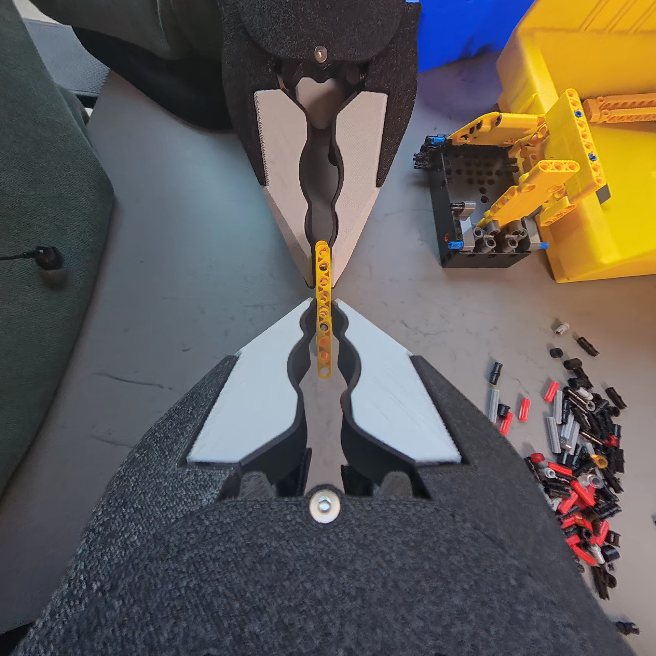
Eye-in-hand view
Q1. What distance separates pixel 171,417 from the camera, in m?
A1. Its depth is about 0.07 metres.

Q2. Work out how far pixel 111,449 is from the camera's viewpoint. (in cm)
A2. That's 17 centimetres.

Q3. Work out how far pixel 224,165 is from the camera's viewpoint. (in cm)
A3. 22 centimetres from the camera.

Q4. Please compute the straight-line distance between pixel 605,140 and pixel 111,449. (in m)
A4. I get 0.48 metres.

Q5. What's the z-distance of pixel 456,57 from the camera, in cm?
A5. I'd estimate 26 centimetres.

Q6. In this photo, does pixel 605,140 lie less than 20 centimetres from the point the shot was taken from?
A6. no

